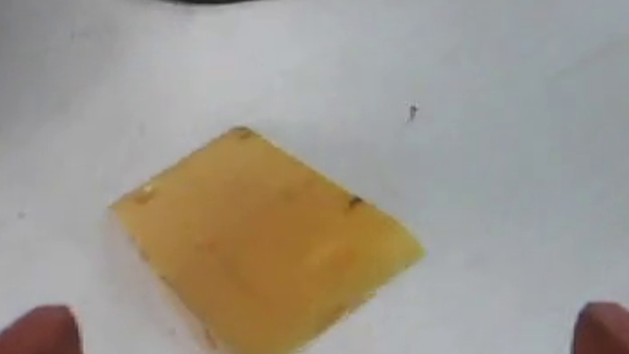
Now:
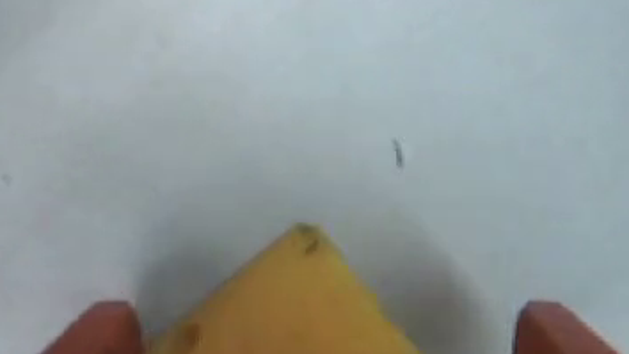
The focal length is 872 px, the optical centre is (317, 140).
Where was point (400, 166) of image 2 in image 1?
hidden
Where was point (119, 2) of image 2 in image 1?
[117, 102]
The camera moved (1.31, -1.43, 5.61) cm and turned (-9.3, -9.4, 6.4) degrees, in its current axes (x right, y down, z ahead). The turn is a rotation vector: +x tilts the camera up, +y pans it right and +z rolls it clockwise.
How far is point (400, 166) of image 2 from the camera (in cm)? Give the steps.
Match in image 1: hidden, so can't triangulate
Estimated depth: about 12.7 cm
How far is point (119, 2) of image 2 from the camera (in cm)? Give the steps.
Match in image 1: (117, 102)
Lens distortion: small
Without the rotation = (117, 102) rotated by (9.3, 9.4, -6.4) degrees = (250, -25)
Shift in x = 250 - 119 = 131 px
Pixels from centre = 250 - 317 = -67 px
Depth = (focal length * move right - pixels from centre * move ahead) / shift = (872 * 1.31 - (-67) * 5.61) / 131 = (1142.32 - (-375.87)) / 131 = 1518.19 / 131 = 11.6 cm
